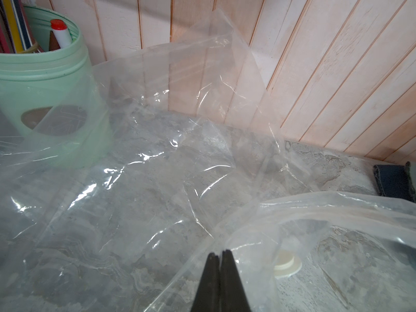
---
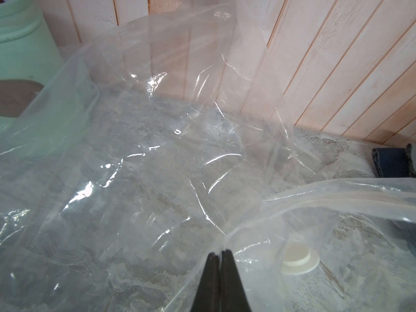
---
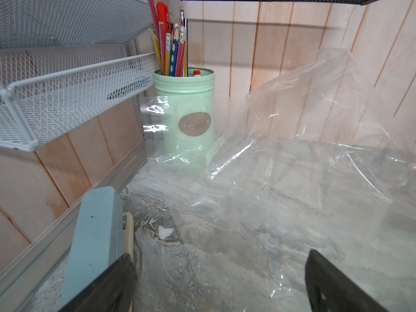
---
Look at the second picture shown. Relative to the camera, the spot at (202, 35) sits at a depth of 299 millimeters.
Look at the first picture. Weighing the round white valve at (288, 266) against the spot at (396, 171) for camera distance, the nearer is the round white valve at (288, 266).
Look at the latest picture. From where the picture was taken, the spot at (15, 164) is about 261 millimeters away.
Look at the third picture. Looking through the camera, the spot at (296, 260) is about 195 millimeters away.
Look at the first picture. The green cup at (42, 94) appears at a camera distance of 195 millimeters.
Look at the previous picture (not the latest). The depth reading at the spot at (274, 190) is 281 millimeters.
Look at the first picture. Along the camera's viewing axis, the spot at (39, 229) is 226 millimeters out.
